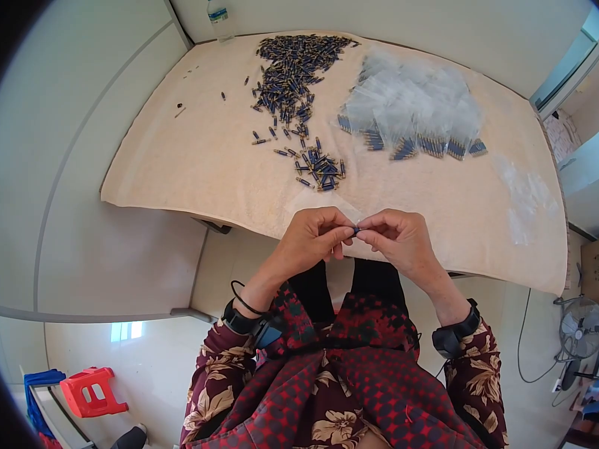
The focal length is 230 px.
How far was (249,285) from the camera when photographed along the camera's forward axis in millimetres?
304

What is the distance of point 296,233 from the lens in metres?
0.285

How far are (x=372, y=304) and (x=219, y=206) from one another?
0.413 metres

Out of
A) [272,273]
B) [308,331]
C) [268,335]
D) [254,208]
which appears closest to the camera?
[272,273]

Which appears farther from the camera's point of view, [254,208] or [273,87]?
[273,87]

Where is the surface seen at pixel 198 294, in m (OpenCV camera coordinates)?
(-0.591, 0.397, 1.193)

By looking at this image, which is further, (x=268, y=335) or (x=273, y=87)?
(x=273, y=87)

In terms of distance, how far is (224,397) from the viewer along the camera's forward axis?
0.743ft

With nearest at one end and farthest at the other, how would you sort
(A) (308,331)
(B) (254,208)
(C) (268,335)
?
(C) (268,335) < (B) (254,208) < (A) (308,331)

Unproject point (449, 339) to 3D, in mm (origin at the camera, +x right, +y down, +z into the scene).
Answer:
(206, 163, 241)

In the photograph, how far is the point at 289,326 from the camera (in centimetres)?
50.1

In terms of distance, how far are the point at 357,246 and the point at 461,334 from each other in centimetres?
22.6

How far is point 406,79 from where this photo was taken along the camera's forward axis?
412 millimetres

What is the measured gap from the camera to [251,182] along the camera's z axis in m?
0.428

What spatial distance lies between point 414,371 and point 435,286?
0.445ft

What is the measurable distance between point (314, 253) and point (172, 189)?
1.193ft

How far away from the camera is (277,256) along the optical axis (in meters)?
0.289

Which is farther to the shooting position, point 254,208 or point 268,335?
point 254,208

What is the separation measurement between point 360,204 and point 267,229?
0.553ft

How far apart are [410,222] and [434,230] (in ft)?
0.483

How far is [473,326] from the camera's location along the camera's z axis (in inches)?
9.64

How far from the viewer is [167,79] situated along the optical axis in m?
0.602

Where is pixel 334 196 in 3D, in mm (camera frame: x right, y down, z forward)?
(61, -50, 404)
